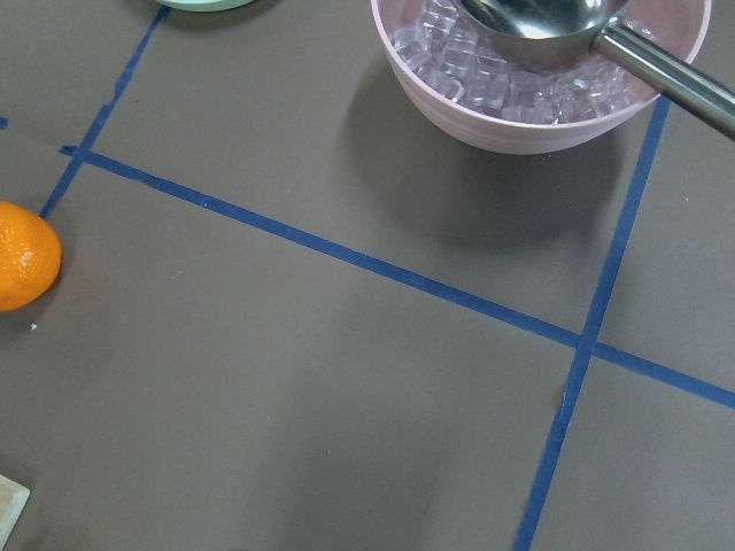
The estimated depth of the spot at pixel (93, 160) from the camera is 411 mm.
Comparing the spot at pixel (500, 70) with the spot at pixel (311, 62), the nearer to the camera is the spot at pixel (500, 70).
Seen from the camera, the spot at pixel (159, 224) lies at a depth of 394 mm.
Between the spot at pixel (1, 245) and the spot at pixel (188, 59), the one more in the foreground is the spot at pixel (1, 245).
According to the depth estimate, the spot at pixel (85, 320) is 379 mm from the camera.
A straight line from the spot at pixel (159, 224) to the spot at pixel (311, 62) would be 173 mm long.
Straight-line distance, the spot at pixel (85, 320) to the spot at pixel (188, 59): 220 mm.
